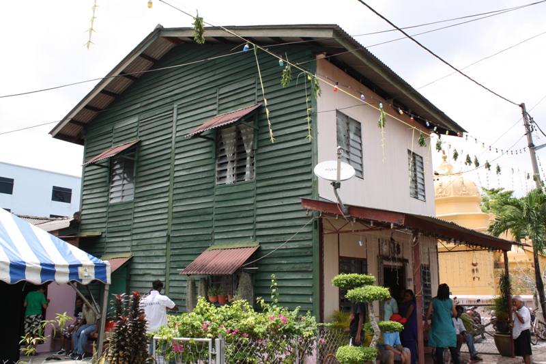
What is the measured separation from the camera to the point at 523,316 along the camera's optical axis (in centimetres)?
998

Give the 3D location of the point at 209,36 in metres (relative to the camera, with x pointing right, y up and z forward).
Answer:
(-1.49, 3.44, 11.27)

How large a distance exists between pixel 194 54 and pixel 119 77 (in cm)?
248

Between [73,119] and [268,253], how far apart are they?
328 inches

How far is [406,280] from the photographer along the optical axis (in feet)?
41.5

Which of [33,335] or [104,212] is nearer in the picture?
[33,335]

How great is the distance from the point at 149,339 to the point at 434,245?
410 inches

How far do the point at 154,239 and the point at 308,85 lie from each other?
5.56 meters

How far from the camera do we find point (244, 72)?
36.4 feet

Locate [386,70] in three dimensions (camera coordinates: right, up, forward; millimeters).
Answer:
(2575, 2521, 10797)

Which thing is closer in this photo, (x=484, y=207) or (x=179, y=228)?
(x=179, y=228)

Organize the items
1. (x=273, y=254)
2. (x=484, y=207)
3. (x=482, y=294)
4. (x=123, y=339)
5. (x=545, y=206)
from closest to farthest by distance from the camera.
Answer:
1. (x=123, y=339)
2. (x=273, y=254)
3. (x=545, y=206)
4. (x=482, y=294)
5. (x=484, y=207)

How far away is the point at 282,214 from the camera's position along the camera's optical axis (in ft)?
31.8

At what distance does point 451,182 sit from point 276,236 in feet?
52.0

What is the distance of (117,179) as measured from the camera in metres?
13.7

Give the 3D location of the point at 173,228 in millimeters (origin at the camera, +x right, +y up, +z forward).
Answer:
(-2459, -1141, 11719)

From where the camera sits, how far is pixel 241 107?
11.0m

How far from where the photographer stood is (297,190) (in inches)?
376

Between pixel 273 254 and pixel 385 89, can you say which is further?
pixel 385 89

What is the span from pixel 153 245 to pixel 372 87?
22.3 feet

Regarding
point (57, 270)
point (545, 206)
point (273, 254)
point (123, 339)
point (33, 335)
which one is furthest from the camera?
point (545, 206)

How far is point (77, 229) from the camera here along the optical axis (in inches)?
564

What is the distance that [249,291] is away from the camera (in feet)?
31.4
